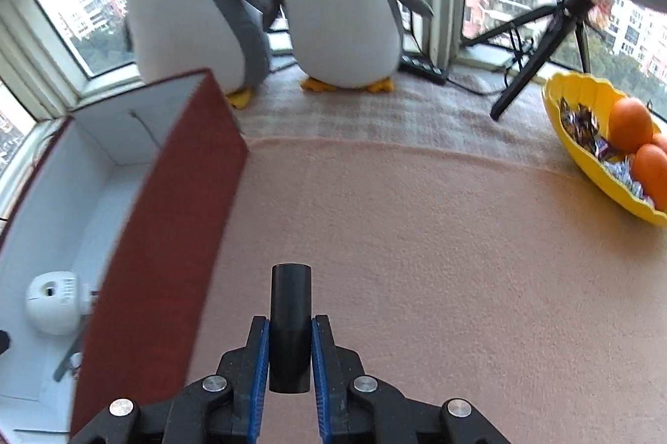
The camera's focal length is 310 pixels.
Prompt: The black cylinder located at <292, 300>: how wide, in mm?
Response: approx. 16 millimeters

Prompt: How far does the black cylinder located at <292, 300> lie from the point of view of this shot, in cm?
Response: approx. 11 centimeters

